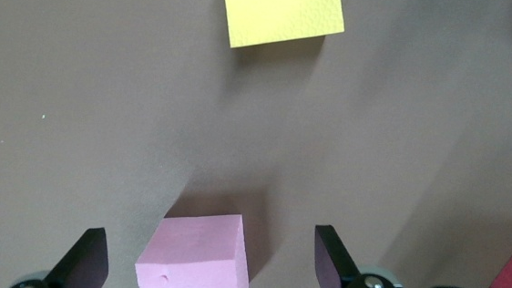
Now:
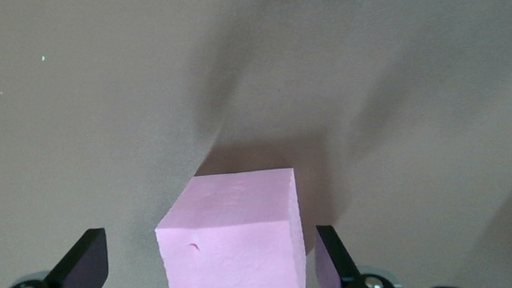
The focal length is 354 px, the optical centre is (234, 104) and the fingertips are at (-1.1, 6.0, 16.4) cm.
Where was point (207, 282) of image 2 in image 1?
out of view
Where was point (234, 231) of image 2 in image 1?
[195, 267]
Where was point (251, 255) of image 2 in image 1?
[206, 285]
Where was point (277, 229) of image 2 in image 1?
[226, 265]
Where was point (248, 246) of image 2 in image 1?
[204, 278]
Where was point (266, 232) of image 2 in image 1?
[218, 268]
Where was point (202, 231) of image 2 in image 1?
[171, 265]
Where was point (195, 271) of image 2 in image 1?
out of view
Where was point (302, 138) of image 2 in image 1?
[248, 191]
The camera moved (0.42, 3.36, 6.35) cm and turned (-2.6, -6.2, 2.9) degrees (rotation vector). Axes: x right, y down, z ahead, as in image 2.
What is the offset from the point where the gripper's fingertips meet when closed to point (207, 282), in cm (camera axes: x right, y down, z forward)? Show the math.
Match in image 1: out of view, so can't triangulate
Depth ≈ 16.4 cm
Right of the camera = (x − centre x) × depth / focal length = (207 − 234) × 16.4 / 354 = -1.3 cm
Down from the camera = (y − centre y) × depth / focal length = (282 − 104) × 16.4 / 354 = 8.2 cm
Offset = (right, down, depth) − fingertips = (-1.3, 8.2, 16.4) − (-1.1, 6.0, 16.4) = (-0.2, 2.2, 0.0) cm
Would the fingertips close on that exact spot? no
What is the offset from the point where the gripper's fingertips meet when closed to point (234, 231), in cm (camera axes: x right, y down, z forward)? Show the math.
Match in image 1: (195, 267)
Lens distortion: small
Without the rotation = (195, 267) rotated by (2.6, 6.2, -2.9) degrees = (242, 248)
Disparity in y = 248 − 231 = 17 px
Pixels from centre = 248 − 104 = 144 px
Depth = (focal length × move down − pixels from centre × move ahead) / disparity = (354 × 3.36 − 144 × 6.35) / 17 = (1189.44 − 914.4) / 17 = 275.04 / 17 = 16.2 cm
Right of the camera = (x − centre x) × depth / focal length = (234 − 234) × 16.2 / 354 = 0.0 cm
Down from the camera = (y − centre y) × depth / focal length = (231 − 104) × 16.2 / 354 = 5.8 cm
Offset = (right, down, depth) − fingertips = (0.0, 5.8, 16.2) − (-1.1, 6.0, 16.4) = (1.1, -0.2, -0.2) cm
Would the fingertips close on that exact spot? yes
